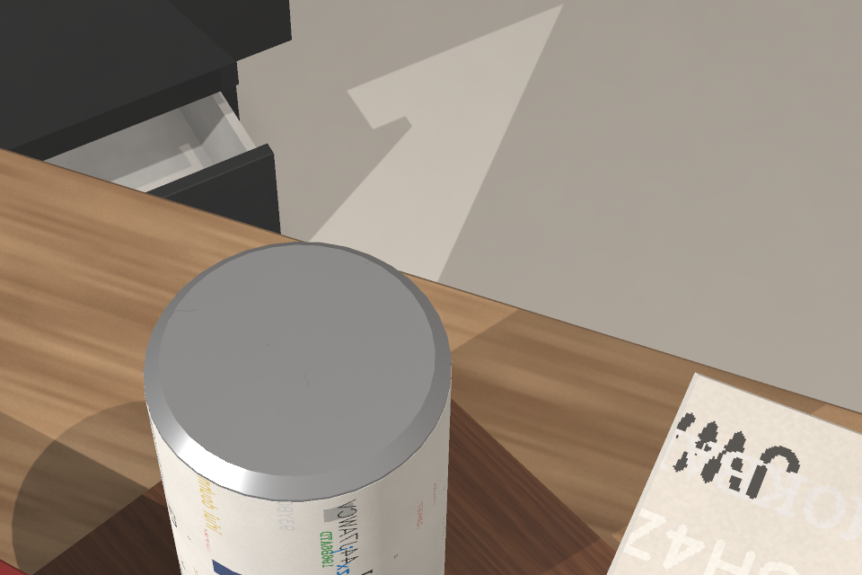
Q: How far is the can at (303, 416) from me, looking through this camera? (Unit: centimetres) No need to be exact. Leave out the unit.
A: 45
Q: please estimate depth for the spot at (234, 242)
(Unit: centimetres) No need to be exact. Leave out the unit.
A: 62
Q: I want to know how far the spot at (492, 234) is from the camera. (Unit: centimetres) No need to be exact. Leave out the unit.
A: 167
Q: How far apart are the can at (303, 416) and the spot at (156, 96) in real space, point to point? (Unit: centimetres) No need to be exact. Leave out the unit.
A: 108
